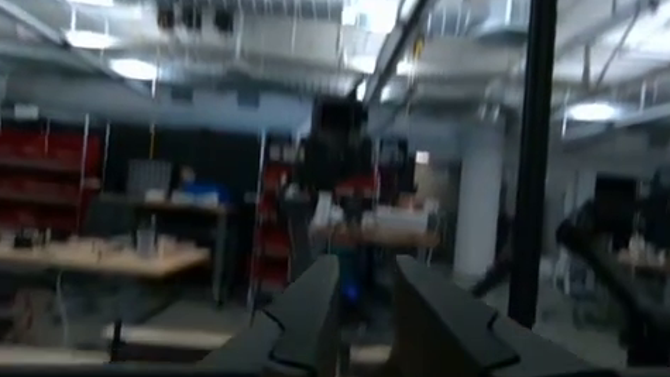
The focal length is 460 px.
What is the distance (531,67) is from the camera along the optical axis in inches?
31.09

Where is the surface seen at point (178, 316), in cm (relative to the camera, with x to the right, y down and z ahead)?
(-130.6, 107.0, 375.9)

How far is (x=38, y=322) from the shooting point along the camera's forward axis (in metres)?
3.095

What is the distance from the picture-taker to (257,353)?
61 millimetres

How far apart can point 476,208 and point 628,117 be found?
6.158 feet

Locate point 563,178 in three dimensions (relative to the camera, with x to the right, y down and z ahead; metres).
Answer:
(2.499, -0.107, 5.001)

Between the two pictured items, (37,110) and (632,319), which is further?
(37,110)

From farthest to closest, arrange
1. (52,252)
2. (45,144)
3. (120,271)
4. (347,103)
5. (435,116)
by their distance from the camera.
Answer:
(435,116) → (45,144) → (52,252) → (120,271) → (347,103)

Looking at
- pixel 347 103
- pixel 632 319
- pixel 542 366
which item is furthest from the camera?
pixel 632 319

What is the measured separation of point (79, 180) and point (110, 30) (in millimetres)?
1482

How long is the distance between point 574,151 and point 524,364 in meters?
5.672

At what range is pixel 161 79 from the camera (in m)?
5.054

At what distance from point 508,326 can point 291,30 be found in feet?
14.677

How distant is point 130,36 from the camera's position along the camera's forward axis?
4483 mm

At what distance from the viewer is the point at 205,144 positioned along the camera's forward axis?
483.9cm

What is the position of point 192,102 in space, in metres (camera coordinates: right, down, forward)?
(-1.544, -0.930, 4.964)

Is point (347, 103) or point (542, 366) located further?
point (347, 103)

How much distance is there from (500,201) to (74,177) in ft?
14.594

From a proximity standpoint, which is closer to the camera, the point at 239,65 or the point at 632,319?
the point at 632,319

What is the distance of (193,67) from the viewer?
193.05 inches

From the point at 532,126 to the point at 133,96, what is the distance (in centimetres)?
491.4

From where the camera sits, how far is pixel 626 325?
83.5cm

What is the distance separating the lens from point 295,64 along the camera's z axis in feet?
15.795
